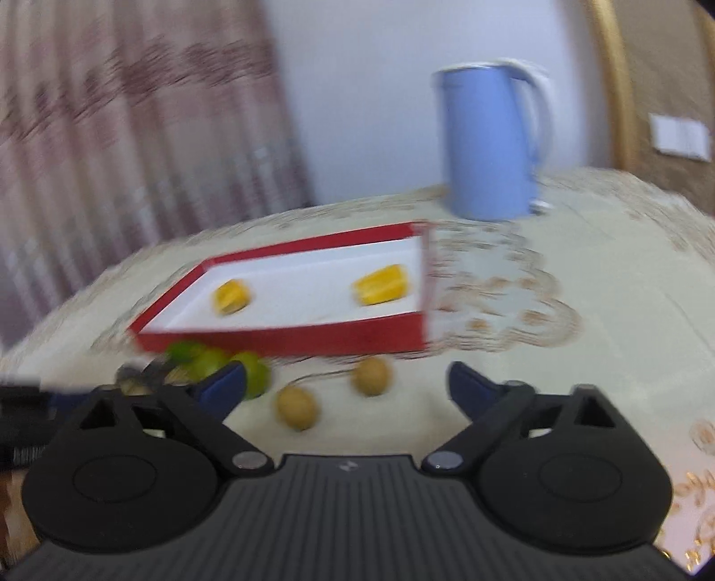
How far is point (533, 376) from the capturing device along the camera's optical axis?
0.615 ft

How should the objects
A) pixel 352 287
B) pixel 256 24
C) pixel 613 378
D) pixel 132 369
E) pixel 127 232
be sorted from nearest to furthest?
pixel 613 378, pixel 132 369, pixel 352 287, pixel 127 232, pixel 256 24

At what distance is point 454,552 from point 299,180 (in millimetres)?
1563

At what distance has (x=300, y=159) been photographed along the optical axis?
1.45 metres

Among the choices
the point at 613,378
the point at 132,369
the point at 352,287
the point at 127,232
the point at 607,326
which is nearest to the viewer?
the point at 613,378

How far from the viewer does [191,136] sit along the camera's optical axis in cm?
104.4

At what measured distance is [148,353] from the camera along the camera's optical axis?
0.32m

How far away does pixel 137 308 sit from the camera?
45.3cm

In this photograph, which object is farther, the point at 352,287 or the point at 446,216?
the point at 446,216

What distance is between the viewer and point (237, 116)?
1.21 m

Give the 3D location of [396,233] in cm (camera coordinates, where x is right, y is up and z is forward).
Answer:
(6.0, 6.0, 39.7)

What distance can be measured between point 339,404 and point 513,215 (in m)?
0.38

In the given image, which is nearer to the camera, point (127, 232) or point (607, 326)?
point (607, 326)

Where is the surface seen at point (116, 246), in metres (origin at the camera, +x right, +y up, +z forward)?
(-0.807, 0.127, 0.960)

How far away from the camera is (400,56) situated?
39.51 inches

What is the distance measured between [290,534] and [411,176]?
131.0cm

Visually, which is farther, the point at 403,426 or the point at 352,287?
the point at 352,287

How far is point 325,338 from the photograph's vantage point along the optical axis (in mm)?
248

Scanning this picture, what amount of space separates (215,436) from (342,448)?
5.16 inches

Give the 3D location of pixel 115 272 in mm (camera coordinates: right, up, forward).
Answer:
(-590, 26, 702)

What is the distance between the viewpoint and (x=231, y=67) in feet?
3.69

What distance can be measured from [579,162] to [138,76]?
151.9cm

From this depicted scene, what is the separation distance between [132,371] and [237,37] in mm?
1430
